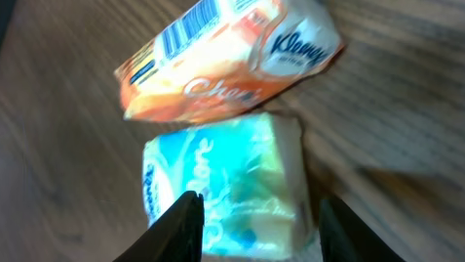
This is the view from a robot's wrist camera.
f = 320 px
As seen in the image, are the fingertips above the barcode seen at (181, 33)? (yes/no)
No.

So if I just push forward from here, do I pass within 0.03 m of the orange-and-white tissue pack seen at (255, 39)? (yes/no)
No.

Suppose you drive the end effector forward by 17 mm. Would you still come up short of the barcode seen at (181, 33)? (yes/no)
Yes.

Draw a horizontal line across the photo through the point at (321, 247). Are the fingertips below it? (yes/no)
No.

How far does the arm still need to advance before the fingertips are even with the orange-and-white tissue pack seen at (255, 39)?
26 mm.

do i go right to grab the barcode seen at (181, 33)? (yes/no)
No.

